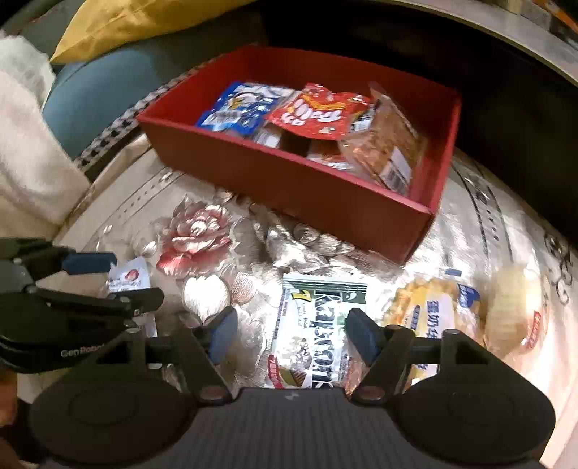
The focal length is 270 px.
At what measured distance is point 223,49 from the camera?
0.296m

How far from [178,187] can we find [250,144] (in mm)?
124

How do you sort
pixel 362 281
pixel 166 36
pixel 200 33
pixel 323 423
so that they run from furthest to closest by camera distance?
1. pixel 200 33
2. pixel 166 36
3. pixel 362 281
4. pixel 323 423

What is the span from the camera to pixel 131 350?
0.068 m

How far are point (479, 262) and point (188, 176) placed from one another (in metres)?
0.291

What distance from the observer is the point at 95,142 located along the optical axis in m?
0.246

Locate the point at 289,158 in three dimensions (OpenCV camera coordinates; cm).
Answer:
(-0.2, -5.8, 16.3)

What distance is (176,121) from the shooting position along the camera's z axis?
26.6 centimetres

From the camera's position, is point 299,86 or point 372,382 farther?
point 299,86

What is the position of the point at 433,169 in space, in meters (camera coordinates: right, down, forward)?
(0.128, -0.074, 0.213)

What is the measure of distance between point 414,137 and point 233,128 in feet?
0.583

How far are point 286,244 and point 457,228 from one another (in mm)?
151

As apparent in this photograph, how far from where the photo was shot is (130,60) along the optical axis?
0.224 m

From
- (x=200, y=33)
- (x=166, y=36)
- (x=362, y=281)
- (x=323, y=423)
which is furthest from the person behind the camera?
(x=200, y=33)

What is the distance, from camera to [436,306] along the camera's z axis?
148 mm

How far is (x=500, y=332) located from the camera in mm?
116

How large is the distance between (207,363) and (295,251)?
146mm

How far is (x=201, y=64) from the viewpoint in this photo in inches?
11.38

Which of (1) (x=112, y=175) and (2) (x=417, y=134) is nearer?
(2) (x=417, y=134)

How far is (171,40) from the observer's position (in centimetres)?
23.9

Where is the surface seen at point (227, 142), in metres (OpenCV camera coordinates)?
(-0.047, -0.078, 0.180)

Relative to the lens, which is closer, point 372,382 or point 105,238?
point 372,382

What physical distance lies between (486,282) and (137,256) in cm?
31.0
